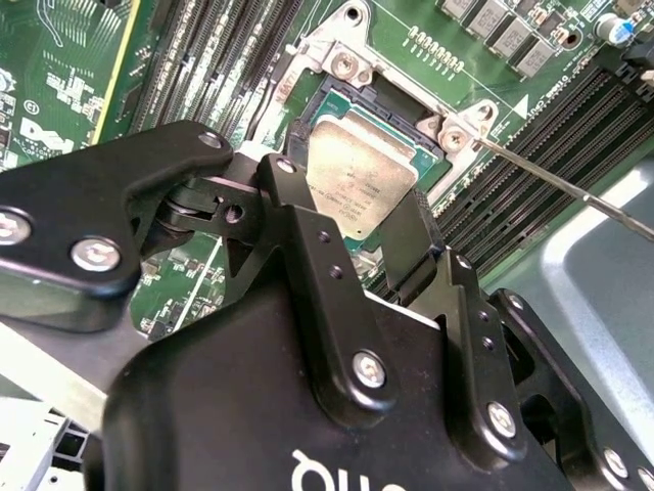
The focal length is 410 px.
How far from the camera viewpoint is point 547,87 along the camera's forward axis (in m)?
0.138

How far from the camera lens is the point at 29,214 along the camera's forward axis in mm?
63

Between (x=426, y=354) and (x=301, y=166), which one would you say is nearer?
(x=426, y=354)

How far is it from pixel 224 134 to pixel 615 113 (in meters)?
0.140

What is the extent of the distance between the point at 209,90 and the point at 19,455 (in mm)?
216

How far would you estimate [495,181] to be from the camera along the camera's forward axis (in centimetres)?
16.0

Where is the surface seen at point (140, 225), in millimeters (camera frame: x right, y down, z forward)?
(-42, -4, 92)

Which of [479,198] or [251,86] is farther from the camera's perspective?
[479,198]

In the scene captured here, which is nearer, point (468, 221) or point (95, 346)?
point (95, 346)

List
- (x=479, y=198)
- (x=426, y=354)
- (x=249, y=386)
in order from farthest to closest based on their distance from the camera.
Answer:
(x=479, y=198), (x=426, y=354), (x=249, y=386)

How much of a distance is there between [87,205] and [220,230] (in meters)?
0.044

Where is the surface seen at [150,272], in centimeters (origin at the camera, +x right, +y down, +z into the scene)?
(-8.5, 1.4, 19.8)

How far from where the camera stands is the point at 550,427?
0.098 metres

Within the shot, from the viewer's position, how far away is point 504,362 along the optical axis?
0.289 ft

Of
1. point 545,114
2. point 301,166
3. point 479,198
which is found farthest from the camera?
point 479,198

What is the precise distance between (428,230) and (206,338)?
0.091 meters

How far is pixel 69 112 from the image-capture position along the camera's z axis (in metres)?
0.149

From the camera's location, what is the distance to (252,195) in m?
0.110

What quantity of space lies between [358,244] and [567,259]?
3.48 inches

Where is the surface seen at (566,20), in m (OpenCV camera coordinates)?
(0.076, -0.070, 0.126)

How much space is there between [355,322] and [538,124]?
11.7 cm

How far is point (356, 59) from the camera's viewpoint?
0.131m

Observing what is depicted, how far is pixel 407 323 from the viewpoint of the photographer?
9.2cm
